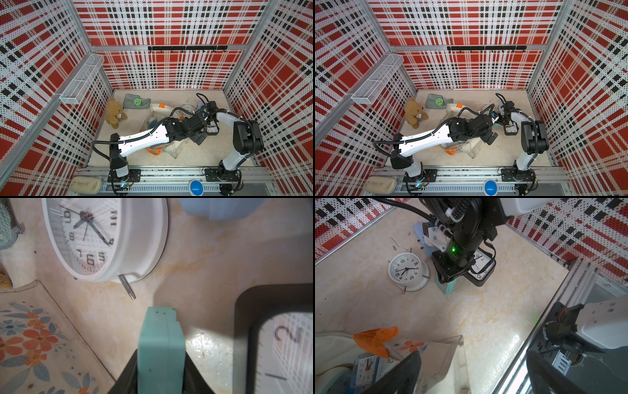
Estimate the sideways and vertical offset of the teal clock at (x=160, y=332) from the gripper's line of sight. For a straight-on approach to the teal clock at (x=160, y=332), shift the end effector 0.1 inches right and 1.2 inches up.
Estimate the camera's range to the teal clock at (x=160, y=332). The distance between the lens and the teal clock at (x=160, y=332) is 3.0 inches.
